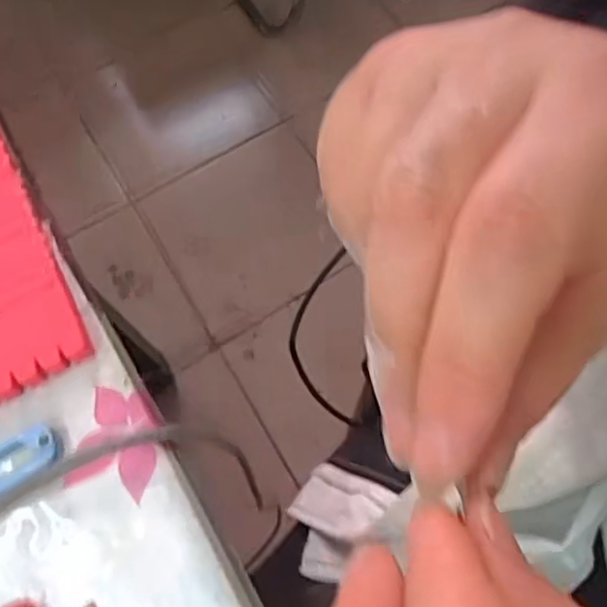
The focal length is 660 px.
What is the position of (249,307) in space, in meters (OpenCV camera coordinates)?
(-0.076, -0.002, 1.031)

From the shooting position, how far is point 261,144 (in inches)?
46.02

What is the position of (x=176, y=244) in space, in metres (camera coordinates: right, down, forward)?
(-0.197, -0.103, 1.070)

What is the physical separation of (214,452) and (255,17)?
2.795ft

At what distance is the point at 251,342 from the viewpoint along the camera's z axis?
102.2 cm

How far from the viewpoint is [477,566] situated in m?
0.099

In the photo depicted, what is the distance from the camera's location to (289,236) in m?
1.082

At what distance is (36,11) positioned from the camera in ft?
4.507

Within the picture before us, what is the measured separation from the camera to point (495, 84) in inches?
4.81

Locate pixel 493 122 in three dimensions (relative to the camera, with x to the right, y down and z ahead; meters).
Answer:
(0.036, -0.035, 0.118)

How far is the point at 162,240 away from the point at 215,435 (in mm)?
313

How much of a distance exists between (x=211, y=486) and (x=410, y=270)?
2.897ft

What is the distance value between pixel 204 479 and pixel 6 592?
66.4 centimetres

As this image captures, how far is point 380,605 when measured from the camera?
0.102 meters

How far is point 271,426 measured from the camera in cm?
100.2

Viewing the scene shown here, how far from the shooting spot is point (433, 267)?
11.4 cm
